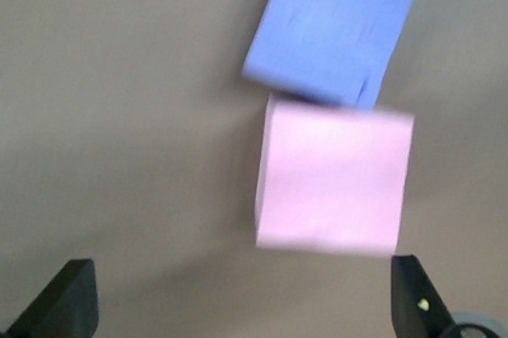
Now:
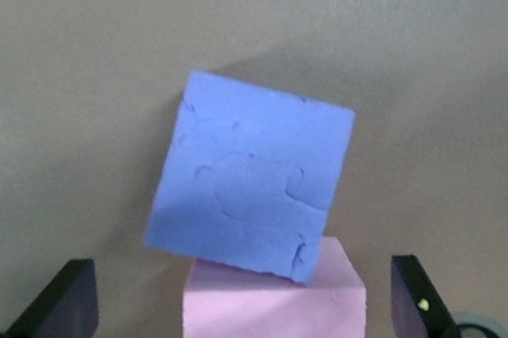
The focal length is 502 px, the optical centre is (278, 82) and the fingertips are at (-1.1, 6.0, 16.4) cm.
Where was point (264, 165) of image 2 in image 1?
[343, 18]
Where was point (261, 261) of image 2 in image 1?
[335, 88]
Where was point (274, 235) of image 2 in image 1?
[346, 73]
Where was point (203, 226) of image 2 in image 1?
[293, 58]
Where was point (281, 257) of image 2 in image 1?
[349, 90]
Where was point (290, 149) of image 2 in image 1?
[365, 7]
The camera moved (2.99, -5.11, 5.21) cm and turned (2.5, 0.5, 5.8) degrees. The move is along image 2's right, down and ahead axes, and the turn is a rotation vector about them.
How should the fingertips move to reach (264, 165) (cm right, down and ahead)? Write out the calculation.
Match in image 1: (343, 18)
Lens distortion: small
Corrected for the turn = (343, 18) rotated by (-2.5, -0.5, -5.8) degrees = (333, 34)
Parallax in y = 34 - 165 = -131 px
Pixels from centre = 34 - 82 = -48 px
Depth = (focal length · move down - pixels from centre · move ahead) / parallax = (502 · (-5.11) - (-48) · 5.21) / (-131) = (-2565.22 - (-250.08)) / (-131) = -2315.14 / (-131) = 17.7 cm
Right of the camera = (x - centre x) · depth / focal length = (264 - 278) · 17.7 / 502 = -0.5 cm
Down from the camera = (y - centre y) · depth / focal length = (165 - 82) · 17.7 / 502 = 2.9 cm
Offset = (right, down, depth) - fingertips = (-0.5, 2.9, 17.7) - (-1.1, 6.0, 16.4) = (0.6, -3.1, 1.3) cm
Between the fingers? no
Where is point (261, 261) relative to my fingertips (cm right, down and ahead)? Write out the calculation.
Match in image 1: (335, 88)
Lens distortion: small
Corrected for the turn = (335, 88) rotated by (-2.5, -0.5, -5.8) degrees = (332, 104)
Parallax in y = 104 - 261 = -157 px
Pixels from centre = 104 - 82 = 22 px
Depth = (focal length · move down - pixels from centre · move ahead) / parallax = (502 · (-5.11) - 22 · 5.21) / (-157) = (-2565.22 - 114.62) / (-157) = -2679.84 / (-157) = 17.1 cm
Right of the camera = (x - centre x) · depth / focal length = (261 - 278) · 17.1 / 502 = -0.6 cm
Down from the camera = (y - centre y) · depth / focal length = (261 - 82) · 17.1 / 502 = 6.1 cm
Offset = (right, down, depth) - fingertips = (-0.6, 6.1, 17.1) - (-1.1, 6.0, 16.4) = (0.5, 0.1, 0.7) cm
Between the fingers? maybe
